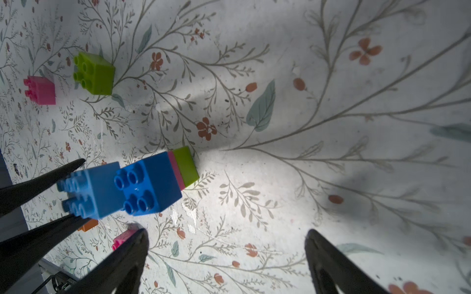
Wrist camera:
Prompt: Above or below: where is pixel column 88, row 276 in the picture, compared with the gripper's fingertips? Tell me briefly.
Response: In the picture, pixel column 88, row 276 is below the gripper's fingertips.

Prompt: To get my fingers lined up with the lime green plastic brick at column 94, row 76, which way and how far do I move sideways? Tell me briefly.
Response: It's 5.5 inches to the left.

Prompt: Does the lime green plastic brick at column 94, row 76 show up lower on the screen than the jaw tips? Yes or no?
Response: No.

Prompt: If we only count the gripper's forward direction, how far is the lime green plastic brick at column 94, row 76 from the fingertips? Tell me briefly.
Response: Roughly 4.6 inches.

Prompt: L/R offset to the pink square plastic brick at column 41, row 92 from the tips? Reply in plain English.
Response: 11.0 inches to the left to line up with the pink square plastic brick at column 41, row 92.

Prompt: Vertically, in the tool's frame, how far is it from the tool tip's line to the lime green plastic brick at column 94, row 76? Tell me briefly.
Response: 2.8 inches up in the wrist view.

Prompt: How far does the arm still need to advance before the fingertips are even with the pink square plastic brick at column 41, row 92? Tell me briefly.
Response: The pink square plastic brick at column 41, row 92: 7.2 inches.

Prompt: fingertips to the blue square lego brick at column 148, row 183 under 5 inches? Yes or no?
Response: yes

